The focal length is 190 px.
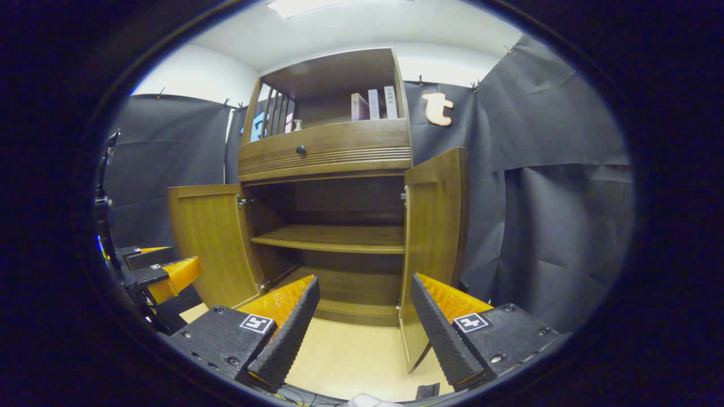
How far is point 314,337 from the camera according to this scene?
17.95 inches

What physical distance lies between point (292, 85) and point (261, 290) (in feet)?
3.487

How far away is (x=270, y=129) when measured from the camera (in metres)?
0.661

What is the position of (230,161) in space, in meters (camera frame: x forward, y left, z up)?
(1.059, 1.020, 0.403)

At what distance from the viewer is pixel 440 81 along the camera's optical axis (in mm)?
846

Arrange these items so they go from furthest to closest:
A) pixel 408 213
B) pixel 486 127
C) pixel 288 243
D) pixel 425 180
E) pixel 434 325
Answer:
1. pixel 486 127
2. pixel 288 243
3. pixel 408 213
4. pixel 425 180
5. pixel 434 325

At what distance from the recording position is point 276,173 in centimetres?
47.7

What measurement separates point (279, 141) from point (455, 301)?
1.888 ft

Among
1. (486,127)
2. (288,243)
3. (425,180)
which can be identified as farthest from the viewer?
(486,127)

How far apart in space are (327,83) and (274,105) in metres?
0.278

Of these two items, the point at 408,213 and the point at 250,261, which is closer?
the point at 408,213

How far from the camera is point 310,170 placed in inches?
17.98

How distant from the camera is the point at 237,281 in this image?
474mm

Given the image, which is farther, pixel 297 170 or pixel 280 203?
pixel 280 203

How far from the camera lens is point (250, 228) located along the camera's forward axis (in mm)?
570

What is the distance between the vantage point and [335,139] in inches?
17.27

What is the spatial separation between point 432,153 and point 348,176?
0.676 meters

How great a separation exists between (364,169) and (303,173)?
16.9cm

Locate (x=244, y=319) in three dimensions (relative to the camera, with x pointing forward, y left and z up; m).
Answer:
(0.060, 0.062, -0.066)

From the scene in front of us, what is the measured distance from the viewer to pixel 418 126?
895 mm

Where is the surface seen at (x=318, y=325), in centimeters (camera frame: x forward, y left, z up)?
(53.3, 17.3, -50.6)

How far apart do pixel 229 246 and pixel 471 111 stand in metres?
1.475

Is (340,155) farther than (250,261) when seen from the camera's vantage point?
No
